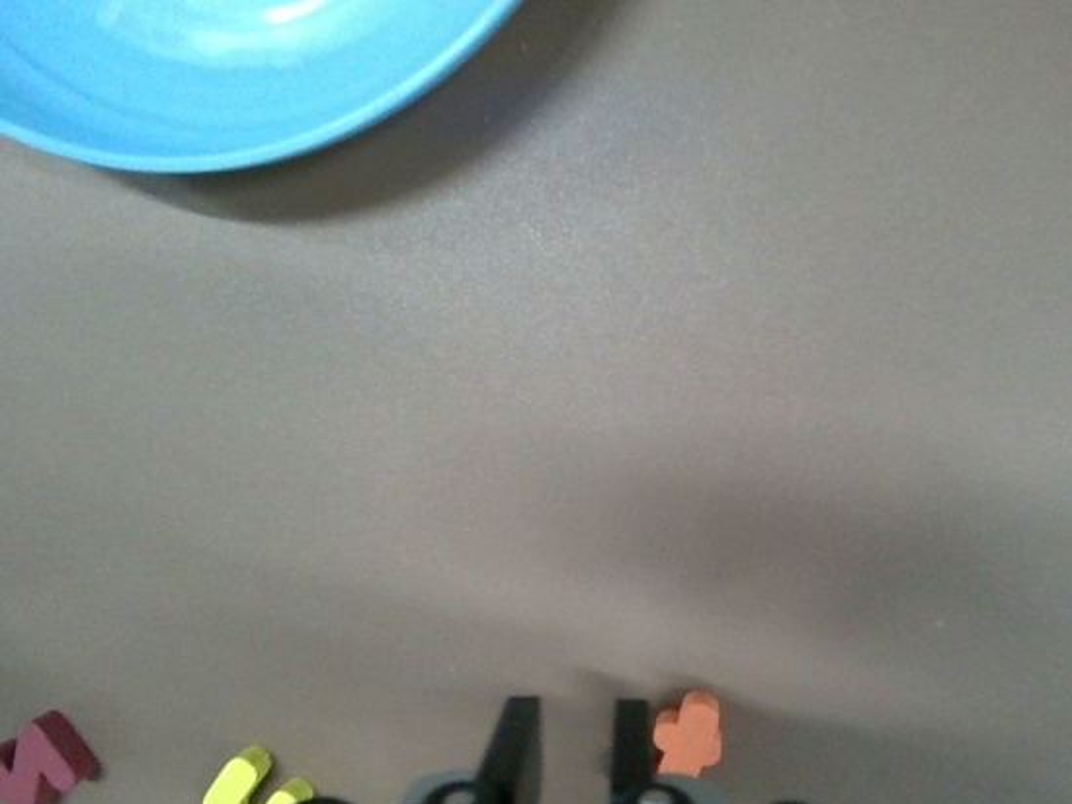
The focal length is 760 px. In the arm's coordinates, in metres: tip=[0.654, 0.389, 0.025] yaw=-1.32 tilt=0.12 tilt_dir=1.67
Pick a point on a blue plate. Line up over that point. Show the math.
Blue plate: pixel (153, 86)
Going straight down, the gripper lands at: (599, 695)
Error right in the picture ≈ -0.100 m
Error up in the picture ≈ 0.149 m
Picture right, in the arm's axes = (cos(yaw), sin(yaw)) = (cos(-1.32), sin(-1.32)) = (0.248, -0.969)
Picture up, in the arm's axes = (-sin(yaw), cos(yaw)) = (0.969, 0.248)
Move = error right · picture right + error up · picture up = -0.100 · (0.248, -0.969) + 0.149 · (0.969, 0.248) = (0.120, 0.134) m
Target = tip + move = (0.654, 0.389) + (0.120, 0.134) = (0.774, 0.523) m
Length of the move = √(0.120² + 0.134²) = 0.180 m
Lined up already (within 0.02 m)? 0.180 ≥ 0.02, so no
